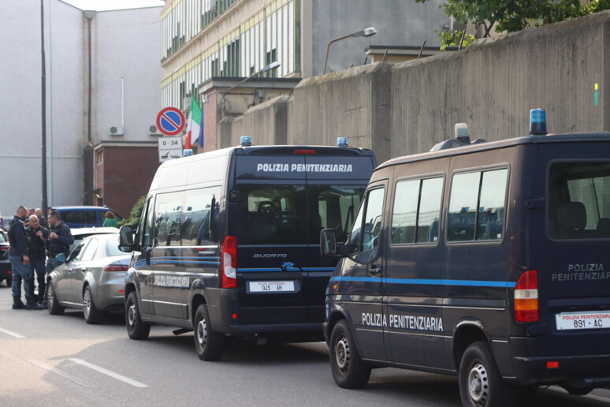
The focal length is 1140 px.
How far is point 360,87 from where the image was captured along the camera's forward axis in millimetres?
22266

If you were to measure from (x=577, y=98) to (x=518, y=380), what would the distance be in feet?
26.5

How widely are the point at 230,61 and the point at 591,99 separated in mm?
33537

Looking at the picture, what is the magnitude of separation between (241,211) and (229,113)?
21827mm

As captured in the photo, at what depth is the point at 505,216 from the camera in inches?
322

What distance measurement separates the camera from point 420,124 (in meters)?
20.2

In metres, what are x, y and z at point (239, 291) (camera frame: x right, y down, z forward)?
(-0.71, 0.96, 12.44)

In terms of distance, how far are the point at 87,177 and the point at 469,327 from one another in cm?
6442

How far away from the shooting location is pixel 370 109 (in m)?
21.7

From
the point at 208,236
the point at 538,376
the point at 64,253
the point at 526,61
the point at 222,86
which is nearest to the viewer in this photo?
the point at 538,376

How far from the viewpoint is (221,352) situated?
1304cm

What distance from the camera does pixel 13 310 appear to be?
21.4 metres

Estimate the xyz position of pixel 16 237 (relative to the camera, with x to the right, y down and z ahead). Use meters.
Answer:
(-5.52, 0.66, 21.75)

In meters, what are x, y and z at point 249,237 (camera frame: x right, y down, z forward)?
(-0.61, 0.38, 12.54)

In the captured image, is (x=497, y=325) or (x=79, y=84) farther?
(x=79, y=84)

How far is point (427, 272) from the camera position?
30.3 feet

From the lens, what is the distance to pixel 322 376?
38.6 feet

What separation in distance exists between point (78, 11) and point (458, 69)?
58.9 m

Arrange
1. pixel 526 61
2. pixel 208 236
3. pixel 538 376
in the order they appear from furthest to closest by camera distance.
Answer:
1. pixel 526 61
2. pixel 208 236
3. pixel 538 376

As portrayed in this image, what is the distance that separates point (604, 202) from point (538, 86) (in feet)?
27.2

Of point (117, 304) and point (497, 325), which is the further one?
point (117, 304)

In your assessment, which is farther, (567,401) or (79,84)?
(79,84)

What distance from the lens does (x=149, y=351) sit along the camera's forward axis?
14.4m
